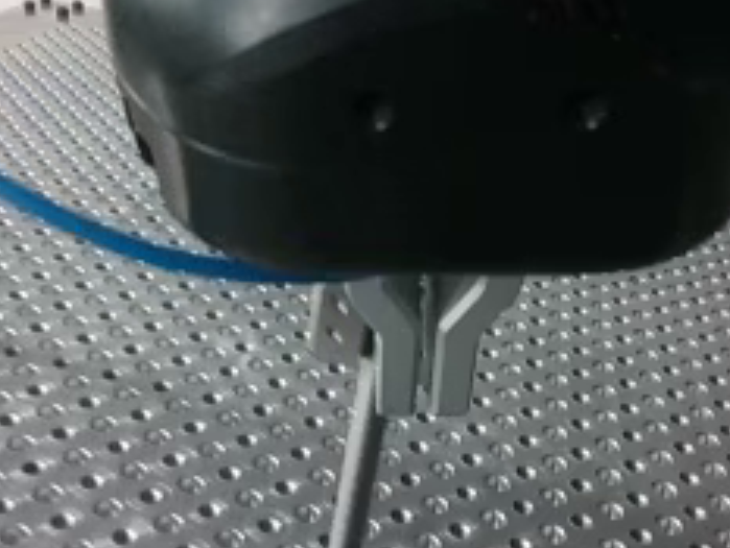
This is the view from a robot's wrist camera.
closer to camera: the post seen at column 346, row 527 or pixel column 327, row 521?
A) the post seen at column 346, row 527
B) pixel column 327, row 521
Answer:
A)
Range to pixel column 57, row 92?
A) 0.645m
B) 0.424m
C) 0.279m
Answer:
A)
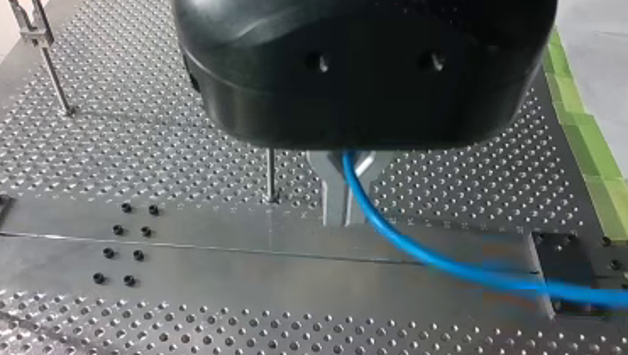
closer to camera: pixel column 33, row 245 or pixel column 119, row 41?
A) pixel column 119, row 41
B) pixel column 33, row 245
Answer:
B)
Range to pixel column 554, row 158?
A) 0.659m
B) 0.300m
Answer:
A)
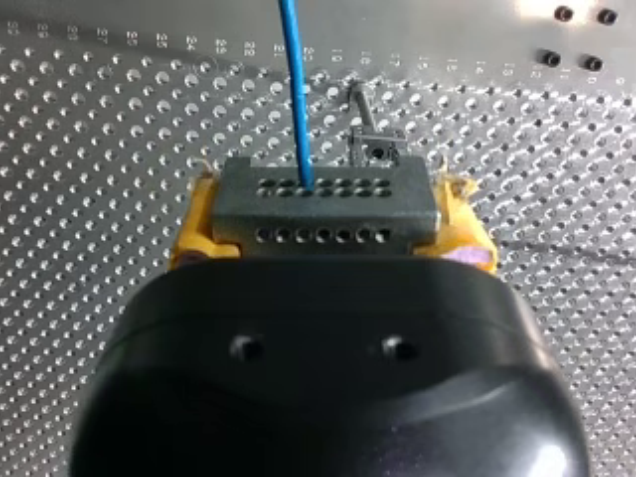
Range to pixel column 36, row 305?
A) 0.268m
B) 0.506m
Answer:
B)
